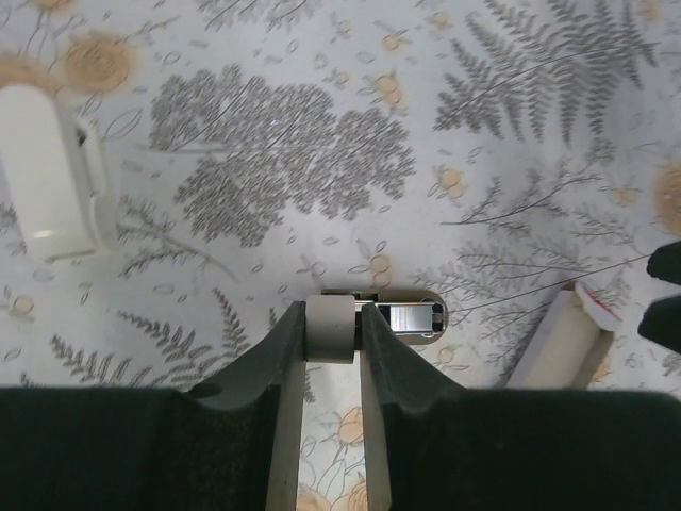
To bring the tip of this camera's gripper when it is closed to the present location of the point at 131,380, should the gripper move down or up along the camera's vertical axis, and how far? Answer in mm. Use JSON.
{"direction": "down", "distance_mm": 35}

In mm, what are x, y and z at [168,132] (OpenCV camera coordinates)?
(-83, -61, 196)

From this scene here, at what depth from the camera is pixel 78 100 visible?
18.9 cm

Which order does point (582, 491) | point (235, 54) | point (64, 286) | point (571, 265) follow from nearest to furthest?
point (582, 491), point (64, 286), point (235, 54), point (571, 265)

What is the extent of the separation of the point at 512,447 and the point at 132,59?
8.97 inches

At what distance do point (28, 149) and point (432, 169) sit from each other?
0.18 m

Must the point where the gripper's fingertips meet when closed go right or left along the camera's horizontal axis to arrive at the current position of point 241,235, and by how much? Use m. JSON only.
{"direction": "left", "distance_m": 0.045}

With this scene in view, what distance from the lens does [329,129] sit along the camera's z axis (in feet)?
0.69

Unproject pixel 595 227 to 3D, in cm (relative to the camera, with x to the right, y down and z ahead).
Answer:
(14.6, -2.0, 23.7)

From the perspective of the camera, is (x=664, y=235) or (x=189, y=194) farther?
(x=664, y=235)

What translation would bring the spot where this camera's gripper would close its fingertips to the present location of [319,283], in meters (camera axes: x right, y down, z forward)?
(-0.008, -0.007, 0.055)

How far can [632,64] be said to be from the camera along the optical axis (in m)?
0.25

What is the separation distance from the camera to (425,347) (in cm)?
21.2

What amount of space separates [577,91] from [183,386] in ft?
0.88

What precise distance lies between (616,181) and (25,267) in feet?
1.02

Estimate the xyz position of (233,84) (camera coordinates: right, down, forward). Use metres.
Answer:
(-0.054, -0.087, 0.203)

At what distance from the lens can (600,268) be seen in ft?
0.77

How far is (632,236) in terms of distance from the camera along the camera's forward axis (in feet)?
0.79

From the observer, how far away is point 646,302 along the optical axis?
0.24 meters

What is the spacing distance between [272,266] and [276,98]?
0.09 meters

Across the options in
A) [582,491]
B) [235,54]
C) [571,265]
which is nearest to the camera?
[582,491]

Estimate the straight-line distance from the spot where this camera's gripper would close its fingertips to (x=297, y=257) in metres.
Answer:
0.06

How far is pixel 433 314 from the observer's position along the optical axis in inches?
7.73

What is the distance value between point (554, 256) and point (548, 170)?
0.159 feet

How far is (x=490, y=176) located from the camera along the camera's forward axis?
8.91 inches

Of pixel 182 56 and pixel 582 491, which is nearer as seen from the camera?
pixel 582 491

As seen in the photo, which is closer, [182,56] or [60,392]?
[60,392]
